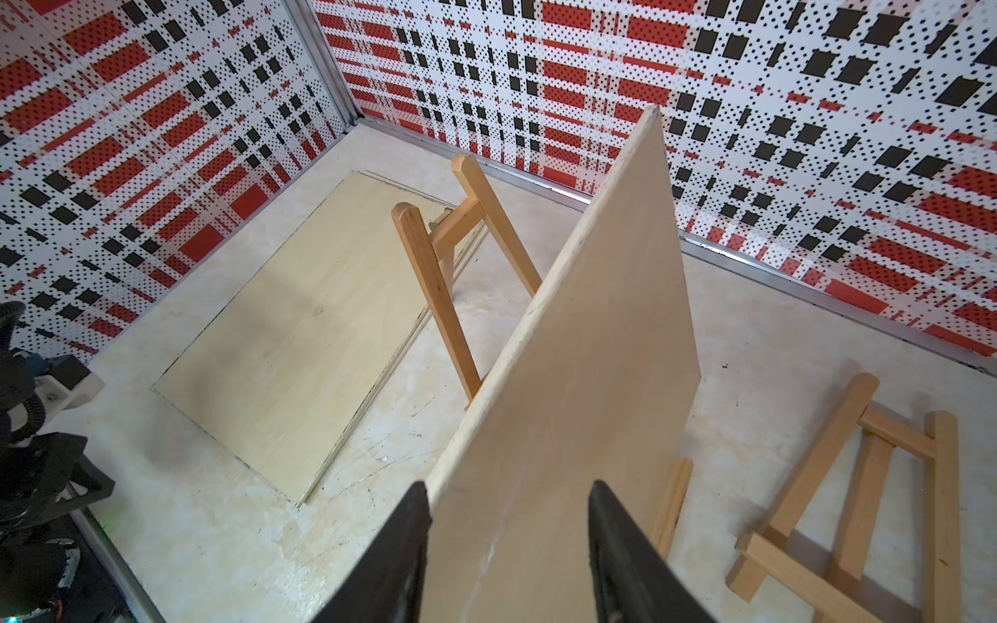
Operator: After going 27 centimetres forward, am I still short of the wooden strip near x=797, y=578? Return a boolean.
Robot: False
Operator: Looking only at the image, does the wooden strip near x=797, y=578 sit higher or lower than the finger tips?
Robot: In the image, the wooden strip near x=797, y=578 appears lower than the finger tips.
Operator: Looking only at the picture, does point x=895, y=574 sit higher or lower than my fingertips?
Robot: Point x=895, y=574 is lower in the picture.
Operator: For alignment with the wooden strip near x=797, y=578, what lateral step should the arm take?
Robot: 26 centimetres to the right, roughly.
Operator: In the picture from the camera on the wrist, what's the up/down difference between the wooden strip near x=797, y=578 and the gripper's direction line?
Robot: 26 centimetres down in the wrist view.
